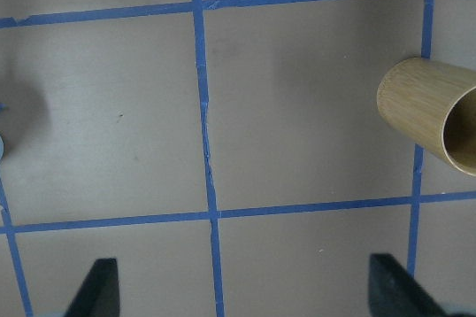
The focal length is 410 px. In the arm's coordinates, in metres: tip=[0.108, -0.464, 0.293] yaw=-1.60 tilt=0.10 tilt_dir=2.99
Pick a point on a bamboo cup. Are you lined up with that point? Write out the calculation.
Bamboo cup: at (435, 102)
Where the gripper would land: (225, 112)
Offset right in the image ≈ 0.171 m
Offset up in the image ≈ 0.027 m
Image right, in the arm's axes = (cos(yaw), sin(yaw)) = (cos(-1.60), sin(-1.60)) = (-0.029, -1.000)
Image up, in the arm's axes = (-sin(yaw), cos(yaw)) = (1.000, -0.029)
Move = offset right · image right + offset up · image up = 0.171 · (-0.029, -1.000) + 0.027 · (1.000, -0.029) = (0.022, -0.172) m
Target = tip + move = (0.108, -0.464) + (0.022, -0.172) = (0.130, -0.636) m
Distance to move = √(0.022² + (-0.172)²) = 0.173 m
Lined up (within 0.02 m)? 0.173 ≥ 0.02, so no
